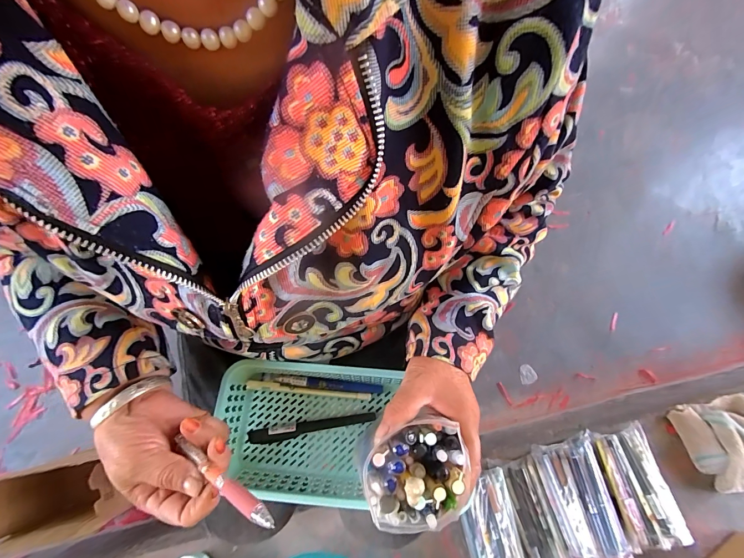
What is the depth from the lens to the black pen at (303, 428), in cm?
37.2
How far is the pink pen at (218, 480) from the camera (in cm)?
23.9
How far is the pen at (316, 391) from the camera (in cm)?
38.3
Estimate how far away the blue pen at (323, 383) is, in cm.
38.1
